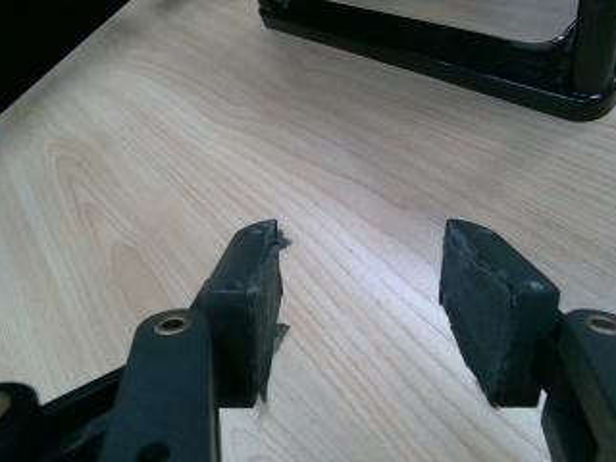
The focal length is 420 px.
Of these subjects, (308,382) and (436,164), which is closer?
(308,382)

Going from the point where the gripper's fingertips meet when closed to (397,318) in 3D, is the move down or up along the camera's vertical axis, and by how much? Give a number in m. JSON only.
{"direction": "down", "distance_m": 0.031}

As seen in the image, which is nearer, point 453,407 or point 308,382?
point 453,407

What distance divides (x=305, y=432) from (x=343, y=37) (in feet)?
0.789

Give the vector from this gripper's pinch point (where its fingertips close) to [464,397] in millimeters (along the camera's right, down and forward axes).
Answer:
(45, 56, 42)

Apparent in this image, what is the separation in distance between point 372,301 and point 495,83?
0.129 m

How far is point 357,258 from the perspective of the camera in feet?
0.664

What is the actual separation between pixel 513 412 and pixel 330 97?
8.05 inches

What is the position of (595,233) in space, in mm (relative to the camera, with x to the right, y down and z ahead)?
(116, 1, 162)

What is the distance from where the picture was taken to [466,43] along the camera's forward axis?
228 millimetres

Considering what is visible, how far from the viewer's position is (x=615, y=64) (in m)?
0.182

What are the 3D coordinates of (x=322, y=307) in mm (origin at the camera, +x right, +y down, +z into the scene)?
(7, 36, 197)

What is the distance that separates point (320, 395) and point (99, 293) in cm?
16.5

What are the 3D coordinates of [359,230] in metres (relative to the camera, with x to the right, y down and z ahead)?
(0.026, 0.000, 0.210)

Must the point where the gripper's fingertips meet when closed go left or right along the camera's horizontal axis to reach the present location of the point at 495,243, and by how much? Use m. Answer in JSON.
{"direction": "right", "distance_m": 0.025}

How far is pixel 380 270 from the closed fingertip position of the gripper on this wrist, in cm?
8.5

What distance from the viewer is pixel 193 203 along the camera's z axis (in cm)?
27.2

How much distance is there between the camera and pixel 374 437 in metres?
0.160

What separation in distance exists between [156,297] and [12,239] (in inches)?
6.99

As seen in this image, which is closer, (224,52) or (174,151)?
(174,151)

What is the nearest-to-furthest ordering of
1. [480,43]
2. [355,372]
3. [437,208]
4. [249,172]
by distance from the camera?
[355,372]
[437,208]
[480,43]
[249,172]

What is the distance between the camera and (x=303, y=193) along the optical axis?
0.238m

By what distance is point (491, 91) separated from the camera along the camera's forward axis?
0.214 m

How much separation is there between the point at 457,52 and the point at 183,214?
18.9cm

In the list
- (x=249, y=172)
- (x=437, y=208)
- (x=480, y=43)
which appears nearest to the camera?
(x=437, y=208)

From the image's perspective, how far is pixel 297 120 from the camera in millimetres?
271

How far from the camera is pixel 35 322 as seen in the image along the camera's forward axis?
27.8cm
